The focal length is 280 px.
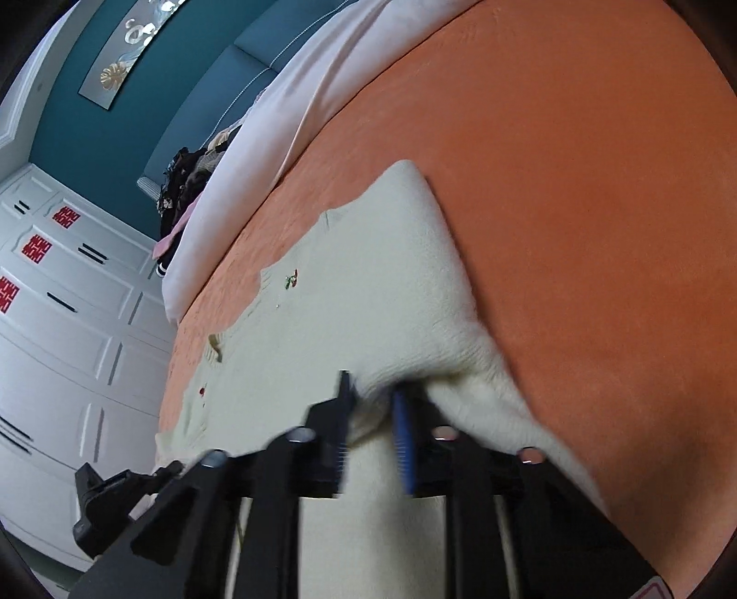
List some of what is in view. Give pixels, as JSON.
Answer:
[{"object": "white wardrobe doors", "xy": [88, 350]}]

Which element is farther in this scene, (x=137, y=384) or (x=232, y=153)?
(x=137, y=384)

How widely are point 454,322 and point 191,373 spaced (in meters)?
0.54

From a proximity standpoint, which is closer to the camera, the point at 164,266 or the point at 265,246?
the point at 265,246

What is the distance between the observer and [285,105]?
1.783 ft

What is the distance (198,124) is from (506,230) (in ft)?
5.45

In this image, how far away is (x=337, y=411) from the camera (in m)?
0.09

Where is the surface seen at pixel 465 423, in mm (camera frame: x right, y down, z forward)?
(35, 42, 95)

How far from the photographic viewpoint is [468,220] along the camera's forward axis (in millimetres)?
155

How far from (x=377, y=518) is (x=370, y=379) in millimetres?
67

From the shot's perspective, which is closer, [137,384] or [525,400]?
[525,400]

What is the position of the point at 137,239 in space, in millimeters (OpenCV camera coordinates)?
(-1626, -486, 1433)

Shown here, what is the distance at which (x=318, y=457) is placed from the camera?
74mm

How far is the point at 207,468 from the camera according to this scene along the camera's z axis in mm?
61

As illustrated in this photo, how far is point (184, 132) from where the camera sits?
1.07m

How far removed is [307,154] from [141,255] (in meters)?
1.65

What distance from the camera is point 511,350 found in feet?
0.36

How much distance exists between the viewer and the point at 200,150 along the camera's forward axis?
2.947 ft
